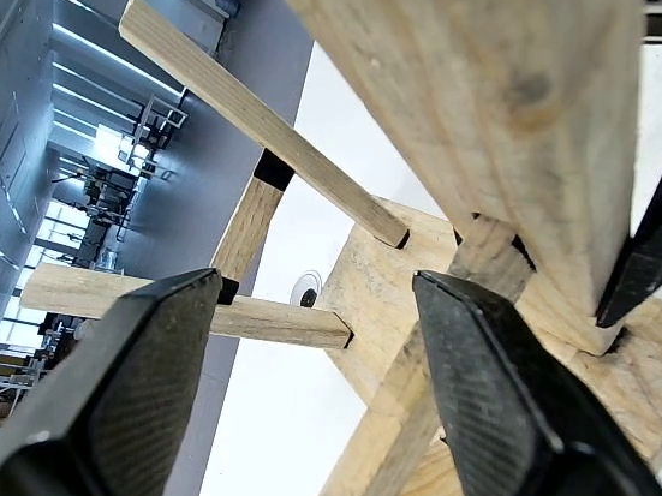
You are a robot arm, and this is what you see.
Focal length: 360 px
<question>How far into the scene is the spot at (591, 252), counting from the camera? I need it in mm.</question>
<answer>82 millimeters</answer>
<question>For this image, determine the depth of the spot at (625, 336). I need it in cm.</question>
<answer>15.3 centimeters</answer>
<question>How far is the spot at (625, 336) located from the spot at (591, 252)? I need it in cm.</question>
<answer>10.3 centimeters</answer>
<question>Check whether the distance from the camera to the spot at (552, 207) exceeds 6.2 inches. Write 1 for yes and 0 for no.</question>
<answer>0</answer>
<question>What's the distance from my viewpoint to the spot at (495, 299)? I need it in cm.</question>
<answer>7.0 centimeters</answer>
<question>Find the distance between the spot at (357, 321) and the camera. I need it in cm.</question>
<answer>26.9 centimeters</answer>
